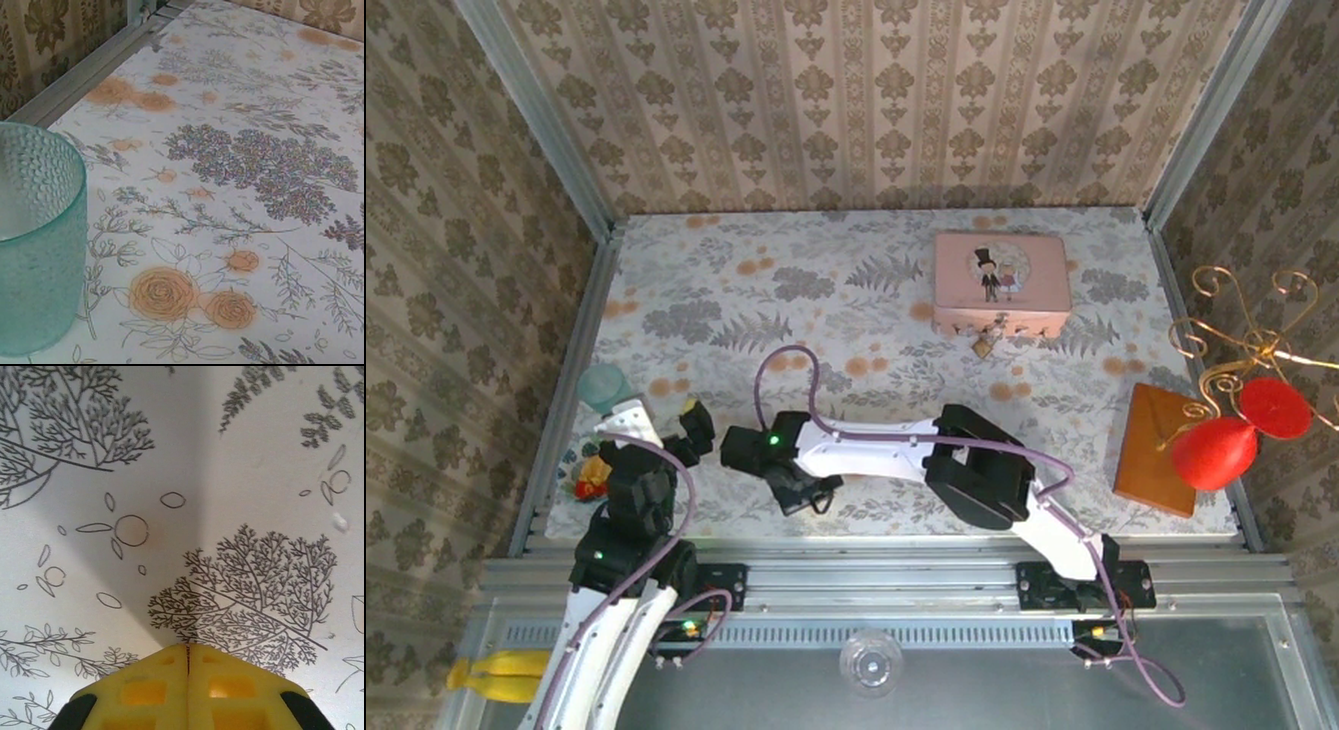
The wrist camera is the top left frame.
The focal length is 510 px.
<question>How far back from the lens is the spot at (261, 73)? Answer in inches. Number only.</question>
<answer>20.1</answer>
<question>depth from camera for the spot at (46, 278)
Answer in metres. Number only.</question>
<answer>0.224</answer>
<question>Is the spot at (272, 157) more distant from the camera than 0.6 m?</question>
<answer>nope</answer>
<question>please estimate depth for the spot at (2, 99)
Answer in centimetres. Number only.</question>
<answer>49.5</answer>
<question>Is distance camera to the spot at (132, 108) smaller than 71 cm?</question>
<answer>yep</answer>
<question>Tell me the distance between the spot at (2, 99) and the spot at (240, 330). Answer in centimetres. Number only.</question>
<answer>32.6</answer>
